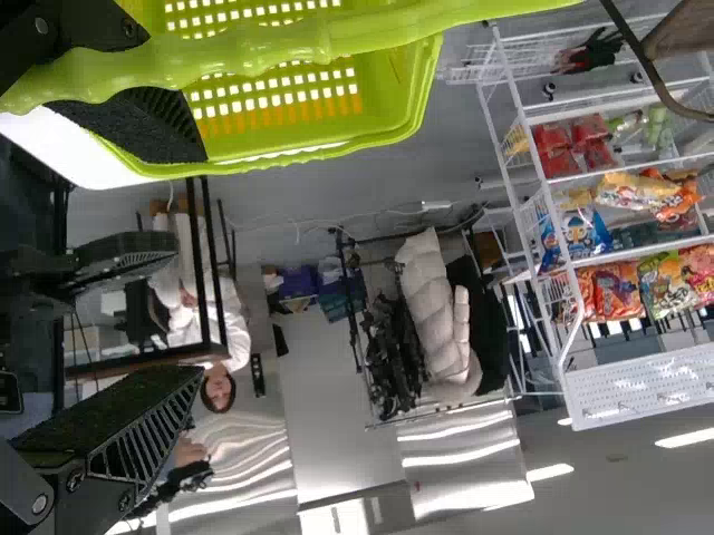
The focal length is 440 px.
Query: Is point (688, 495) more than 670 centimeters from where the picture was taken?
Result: No.
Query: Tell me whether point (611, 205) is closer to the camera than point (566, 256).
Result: No.
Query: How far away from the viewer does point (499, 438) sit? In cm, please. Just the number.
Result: 364
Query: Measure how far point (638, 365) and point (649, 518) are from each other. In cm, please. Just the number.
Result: 300
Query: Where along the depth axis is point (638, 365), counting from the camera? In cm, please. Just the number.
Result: 152
